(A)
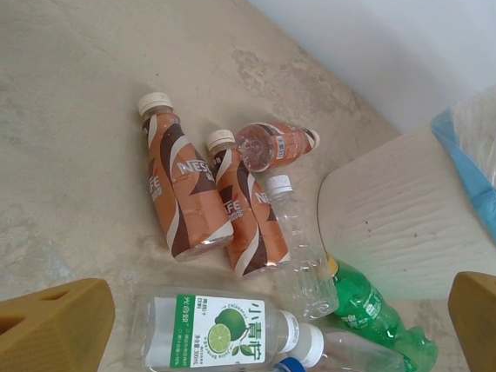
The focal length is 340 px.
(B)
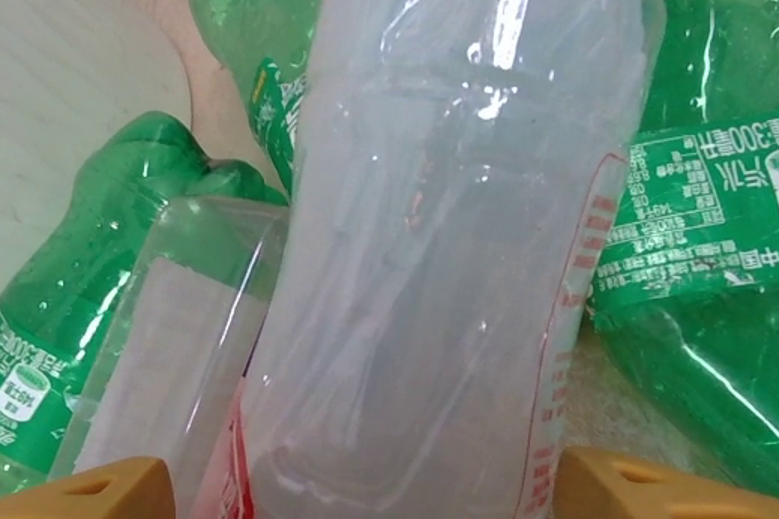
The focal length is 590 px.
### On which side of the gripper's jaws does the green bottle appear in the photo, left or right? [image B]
left

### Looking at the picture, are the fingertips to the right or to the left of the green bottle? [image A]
left

